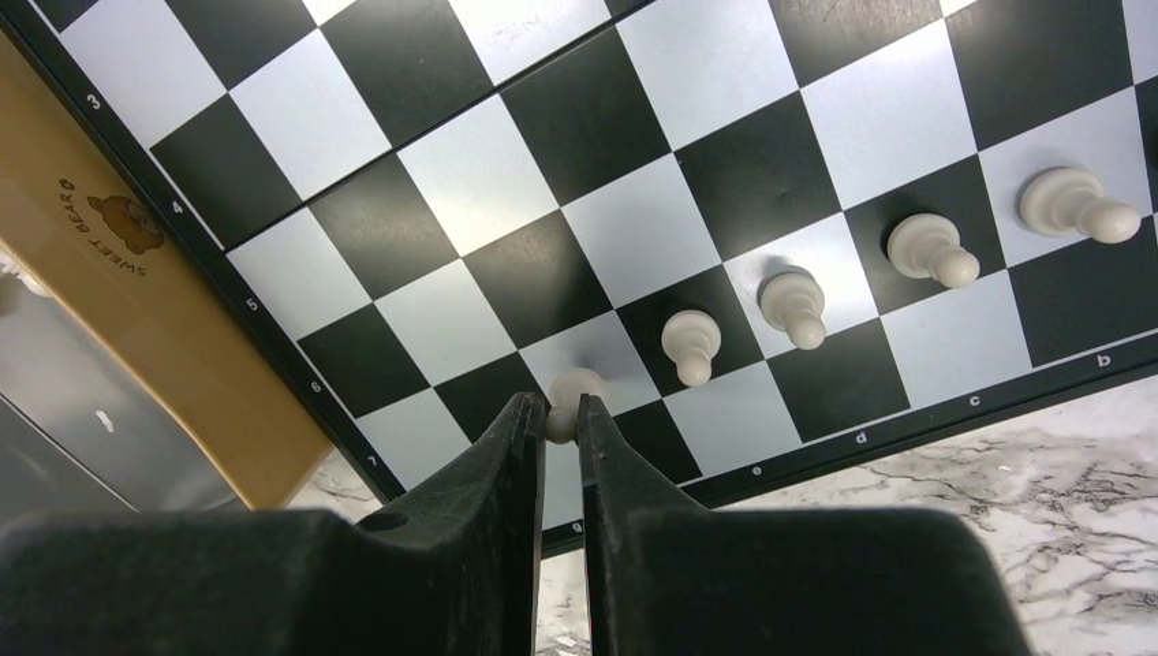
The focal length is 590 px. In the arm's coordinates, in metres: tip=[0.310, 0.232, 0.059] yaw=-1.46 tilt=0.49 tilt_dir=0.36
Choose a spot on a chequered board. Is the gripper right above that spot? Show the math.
Chequered board: at (475, 194)
Where the gripper would land: (576, 361)
Error right in the picture ~ -0.026 m
Error up in the picture ~ 0.048 m
Picture right, in the arm's axes = (cos(yaw), sin(yaw)) = (cos(-1.46), sin(-1.46)) = (0.111, -0.994)
Picture up, in the arm's axes = (-sin(yaw), cos(yaw)) = (0.994, 0.111)
Move = error right * picture right + error up * picture up = -0.026 * (0.111, -0.994) + 0.048 * (0.994, 0.111) = (0.045, 0.031) m
Goal = tip + move = (0.310, 0.232) + (0.045, 0.031) = (0.355, 0.263) m
Distance to move = sqrt(0.045**2 + 0.031**2) = 0.055 m
Lined up (within 0.02 m)? 0.055 >= 0.02, so no
